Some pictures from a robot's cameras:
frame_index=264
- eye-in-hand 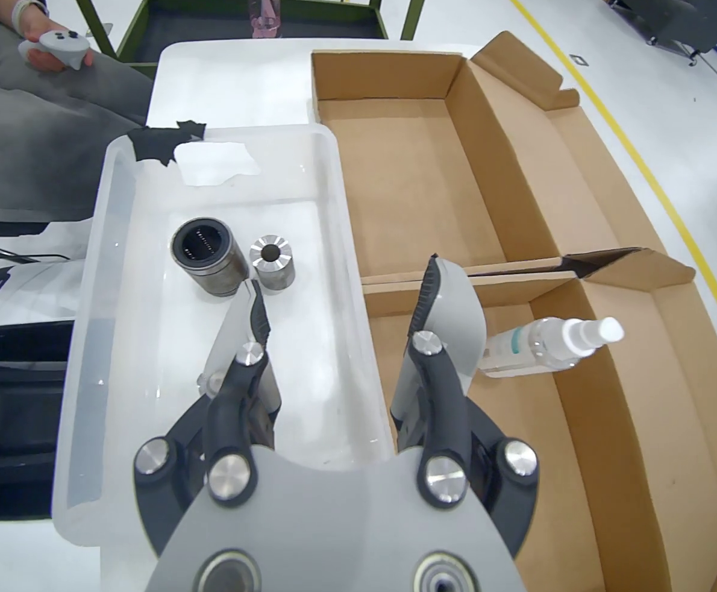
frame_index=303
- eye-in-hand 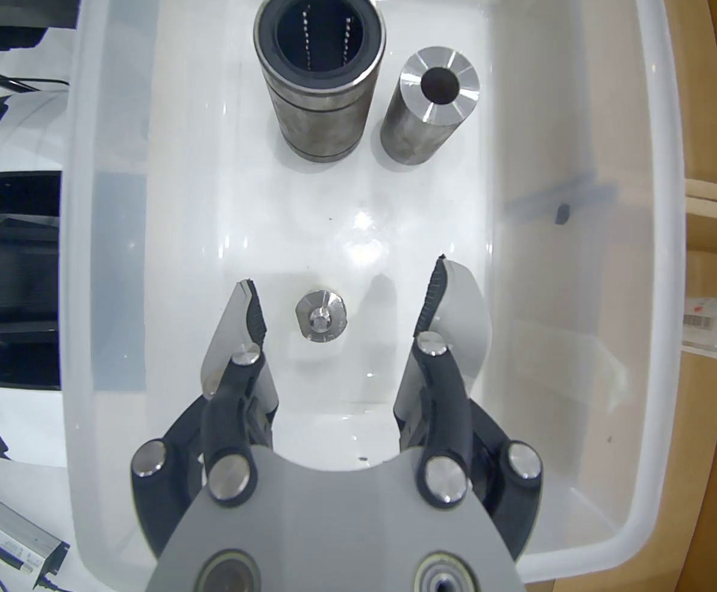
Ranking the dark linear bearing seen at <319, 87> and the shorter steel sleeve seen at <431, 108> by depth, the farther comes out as the shorter steel sleeve.
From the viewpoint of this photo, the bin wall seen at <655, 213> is 9.2 cm away.
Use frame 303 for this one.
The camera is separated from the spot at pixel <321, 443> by 18.9 cm.
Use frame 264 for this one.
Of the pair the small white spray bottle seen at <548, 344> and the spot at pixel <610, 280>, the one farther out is the spot at pixel <610, 280>.
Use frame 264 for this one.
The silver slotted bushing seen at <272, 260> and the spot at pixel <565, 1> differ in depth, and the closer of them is the silver slotted bushing seen at <272, 260>.
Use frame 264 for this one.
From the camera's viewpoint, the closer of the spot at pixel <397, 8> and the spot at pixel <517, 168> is the spot at pixel <517, 168>.
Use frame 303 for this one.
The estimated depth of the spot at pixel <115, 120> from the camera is 8.7 cm.
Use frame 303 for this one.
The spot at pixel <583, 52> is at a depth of 11.0 cm.
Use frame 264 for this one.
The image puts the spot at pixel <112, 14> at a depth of 124.7 cm.
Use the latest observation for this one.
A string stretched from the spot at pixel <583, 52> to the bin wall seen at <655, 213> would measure 7.9 cm.
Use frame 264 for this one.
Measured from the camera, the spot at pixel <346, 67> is 36.0 cm away.
